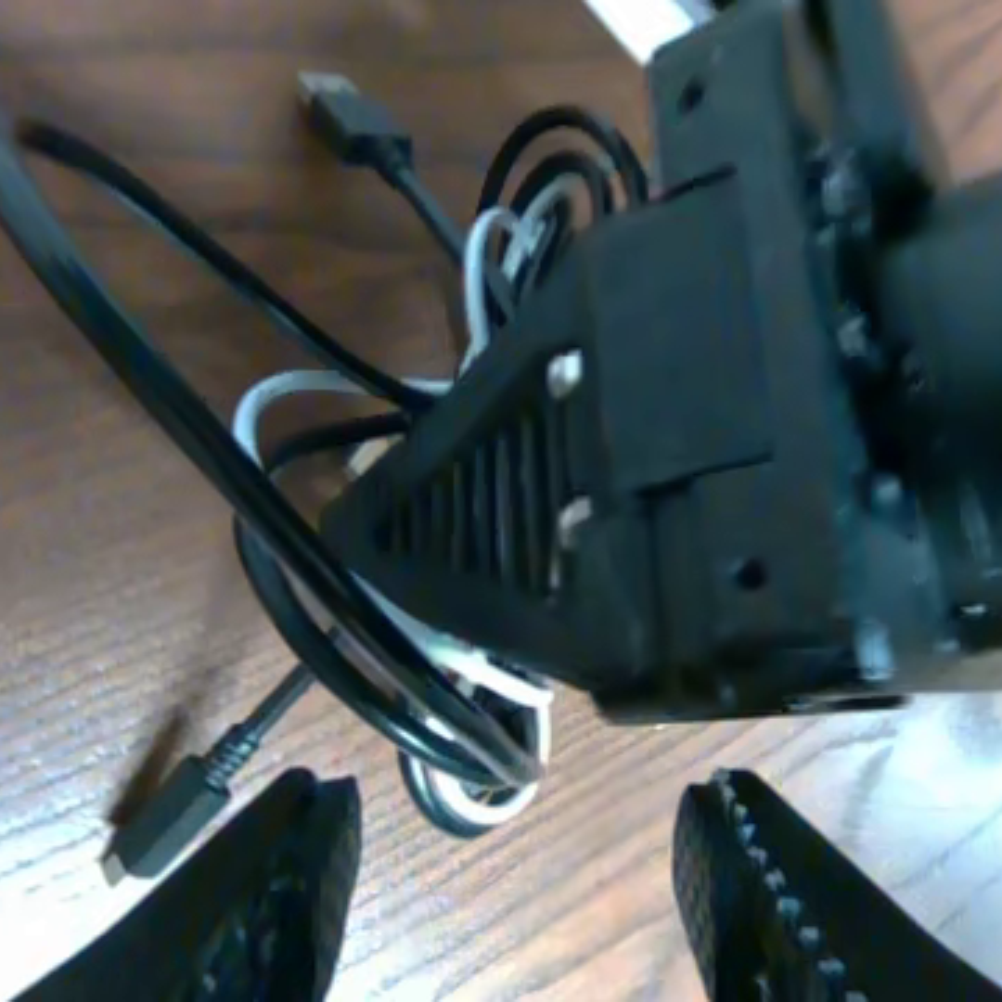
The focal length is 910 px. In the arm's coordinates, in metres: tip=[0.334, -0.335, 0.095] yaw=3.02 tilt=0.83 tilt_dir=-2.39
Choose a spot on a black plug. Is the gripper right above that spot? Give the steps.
Black plug: at (171, 819)
Where the gripper would land: (217, 730)
Gap right in the picture ≈ -0.009 m
Gap up in the picture ≈ -0.016 m
Picture right, in the arm's axes = (cos(yaw), sin(yaw)) = (cos(3.02), sin(3.02)) = (-0.993, 0.121)
Picture up, in the arm's axes = (-sin(yaw), cos(yaw)) = (-0.121, -0.993)
Move = gap right × picture right + gap up × picture up = -0.009 × (-0.993, 0.121) + (-0.016) × (-0.121, -0.993) = (0.011, 0.015) m
New position = tip + move = (0.334, -0.335) + (0.011, 0.015) = (0.345, -0.320) m
Distance to move = √(0.011² + 0.015²) = 0.019 m
Lined up (within 0.02 m)? 0.019 < 0.02, so yes
